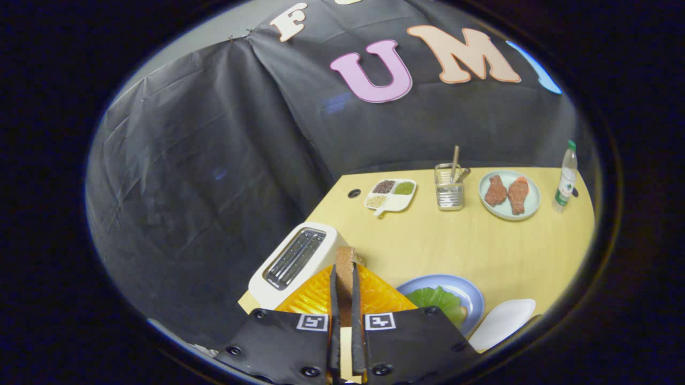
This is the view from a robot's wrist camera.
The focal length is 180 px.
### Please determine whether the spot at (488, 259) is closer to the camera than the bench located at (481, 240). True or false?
True.

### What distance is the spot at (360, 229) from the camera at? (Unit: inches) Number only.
20.3

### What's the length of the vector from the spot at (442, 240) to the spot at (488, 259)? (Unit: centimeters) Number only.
13.2

